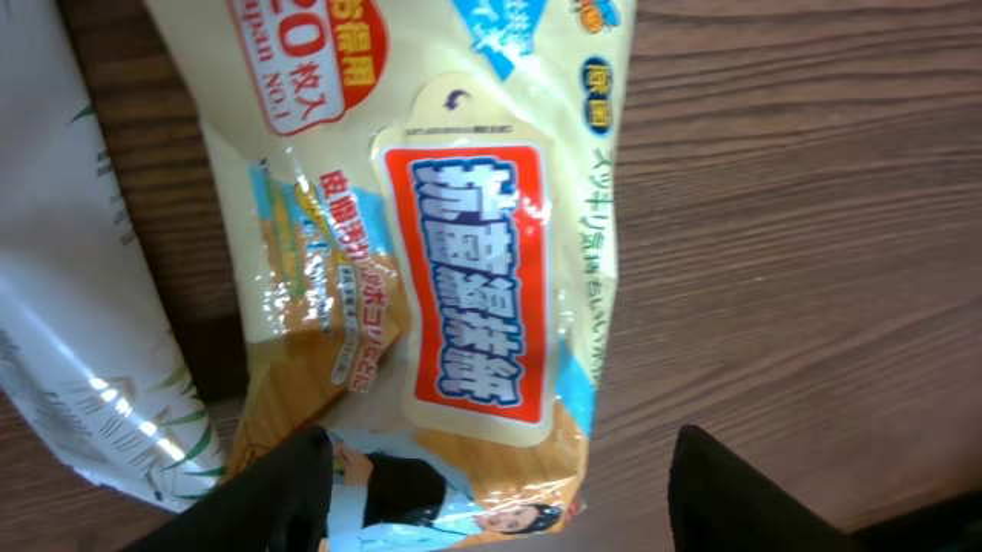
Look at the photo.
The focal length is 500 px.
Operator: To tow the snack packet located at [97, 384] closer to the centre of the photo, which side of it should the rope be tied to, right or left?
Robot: right
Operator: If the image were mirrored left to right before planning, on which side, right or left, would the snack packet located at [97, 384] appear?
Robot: right
